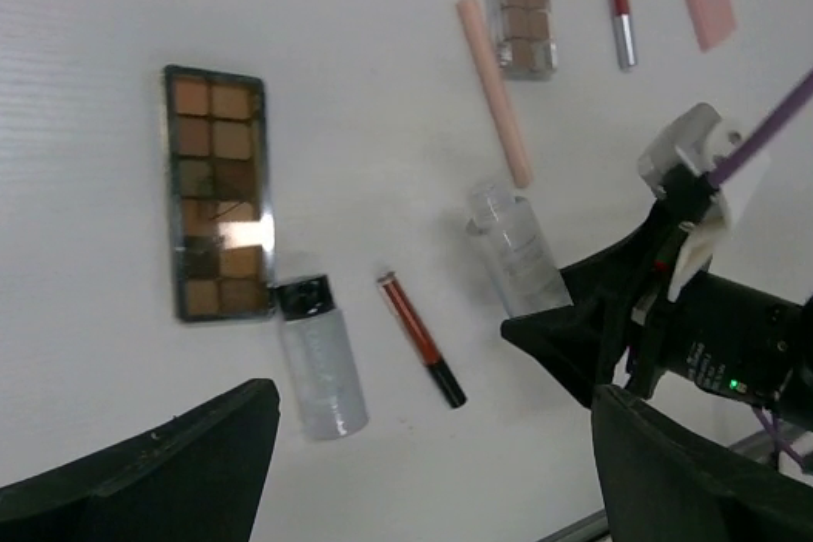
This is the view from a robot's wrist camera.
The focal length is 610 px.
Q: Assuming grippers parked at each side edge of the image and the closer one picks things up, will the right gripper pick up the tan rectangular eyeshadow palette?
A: No
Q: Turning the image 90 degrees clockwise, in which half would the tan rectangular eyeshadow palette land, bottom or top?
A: Top
